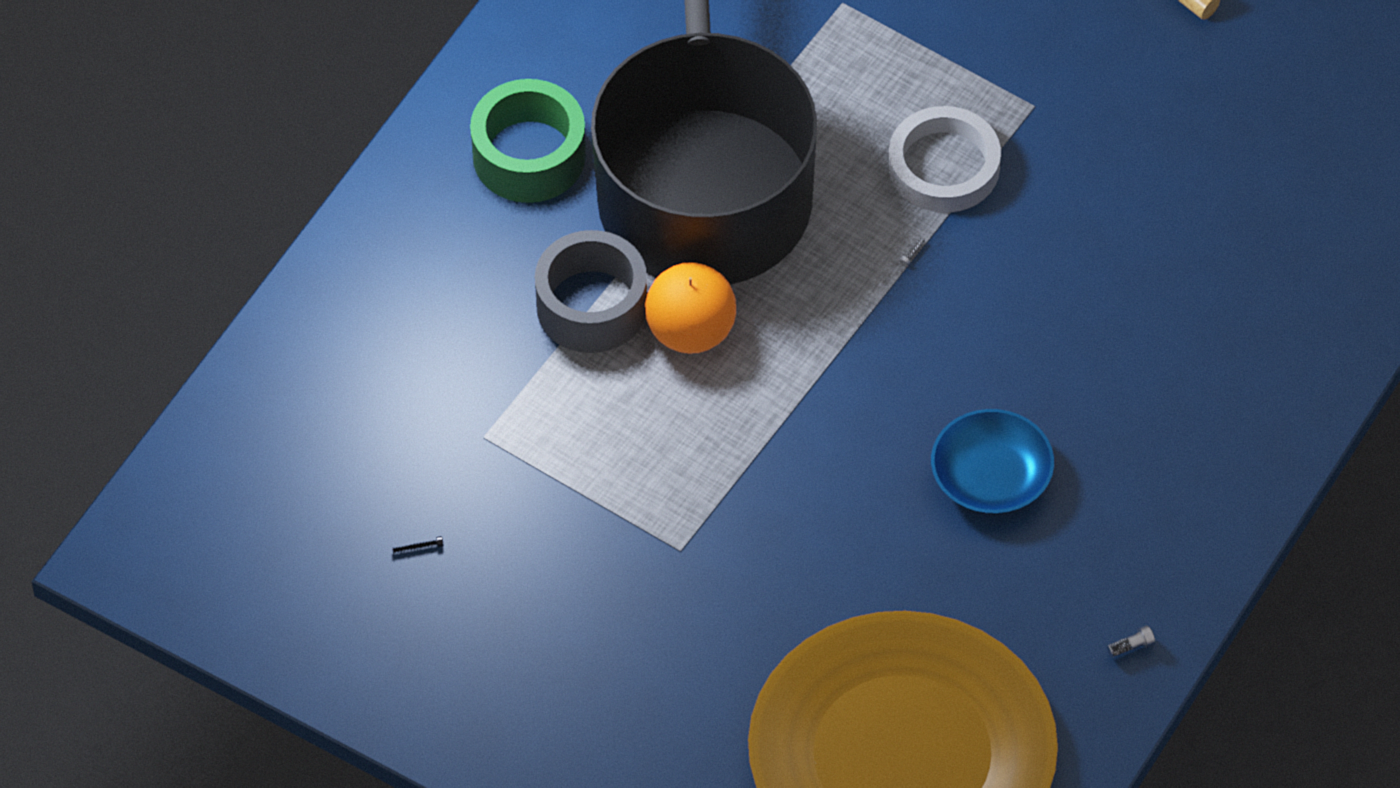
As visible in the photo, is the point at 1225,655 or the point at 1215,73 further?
the point at 1225,655

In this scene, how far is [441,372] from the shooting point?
5412 millimetres

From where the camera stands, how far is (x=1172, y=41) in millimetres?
5603

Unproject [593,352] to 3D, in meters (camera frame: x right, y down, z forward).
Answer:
(-0.094, -0.037, 5.420)

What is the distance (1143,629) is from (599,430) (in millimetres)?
515

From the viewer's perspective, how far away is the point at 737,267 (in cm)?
543.8

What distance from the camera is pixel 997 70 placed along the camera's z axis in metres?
5.587

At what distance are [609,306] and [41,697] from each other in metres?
0.834

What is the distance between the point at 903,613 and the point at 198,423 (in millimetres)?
650

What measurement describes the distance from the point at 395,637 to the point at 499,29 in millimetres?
652

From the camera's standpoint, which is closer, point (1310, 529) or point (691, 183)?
point (691, 183)

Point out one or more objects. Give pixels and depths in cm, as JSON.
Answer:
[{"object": "bolt", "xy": [419, 545], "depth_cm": 530.6}]

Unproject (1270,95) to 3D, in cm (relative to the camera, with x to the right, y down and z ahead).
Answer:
(51.9, -27.1, 556.9)

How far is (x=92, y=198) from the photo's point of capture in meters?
6.262

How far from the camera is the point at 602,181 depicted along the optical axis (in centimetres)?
541.7

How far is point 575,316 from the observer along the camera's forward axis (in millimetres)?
5384

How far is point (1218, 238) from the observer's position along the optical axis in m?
5.484
